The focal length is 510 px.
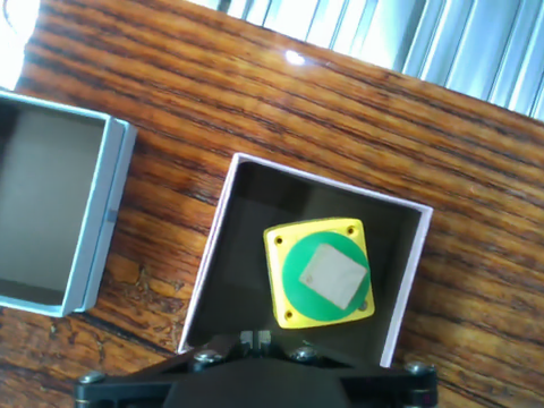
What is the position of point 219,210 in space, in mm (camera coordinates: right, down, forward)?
(-41, 5, 400)

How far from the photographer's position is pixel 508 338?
434 millimetres

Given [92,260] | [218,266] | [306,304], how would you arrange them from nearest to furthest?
[306,304] < [92,260] < [218,266]

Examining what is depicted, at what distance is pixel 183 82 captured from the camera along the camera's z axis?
432mm

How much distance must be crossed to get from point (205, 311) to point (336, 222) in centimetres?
13.8

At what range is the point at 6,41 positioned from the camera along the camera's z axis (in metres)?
0.43

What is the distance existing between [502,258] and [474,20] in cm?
20.4

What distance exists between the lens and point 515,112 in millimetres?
438

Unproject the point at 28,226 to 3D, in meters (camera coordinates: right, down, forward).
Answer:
(-0.199, 0.018, 0.419)

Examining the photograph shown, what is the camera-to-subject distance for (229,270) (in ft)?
1.38

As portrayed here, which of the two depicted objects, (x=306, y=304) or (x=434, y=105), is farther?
(x=434, y=105)

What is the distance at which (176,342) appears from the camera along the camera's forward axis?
1.399ft

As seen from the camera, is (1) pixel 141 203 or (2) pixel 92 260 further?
(1) pixel 141 203

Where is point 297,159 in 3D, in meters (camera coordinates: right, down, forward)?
(0.022, -0.038, 0.433)

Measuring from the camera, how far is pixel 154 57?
0.43 m

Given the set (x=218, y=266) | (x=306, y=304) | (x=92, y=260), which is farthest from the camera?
(x=218, y=266)

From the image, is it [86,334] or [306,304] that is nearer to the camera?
[306,304]

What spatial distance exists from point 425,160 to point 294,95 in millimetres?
124

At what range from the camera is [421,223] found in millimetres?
367

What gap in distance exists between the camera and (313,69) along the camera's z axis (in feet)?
1.43

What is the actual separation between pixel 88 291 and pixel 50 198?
0.09 meters

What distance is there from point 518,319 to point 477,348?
4.2cm

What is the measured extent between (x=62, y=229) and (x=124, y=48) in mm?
160
